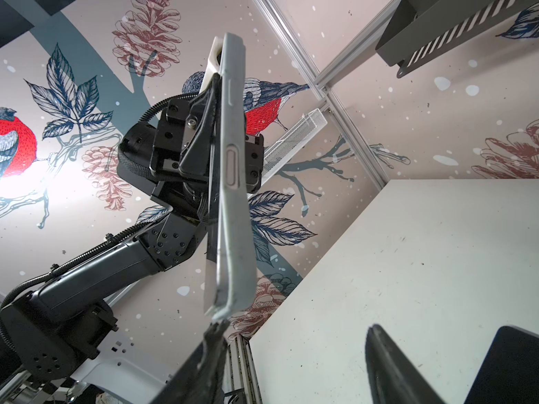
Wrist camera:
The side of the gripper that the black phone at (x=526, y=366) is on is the right.
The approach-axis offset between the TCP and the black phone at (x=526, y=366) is 10.5 cm.
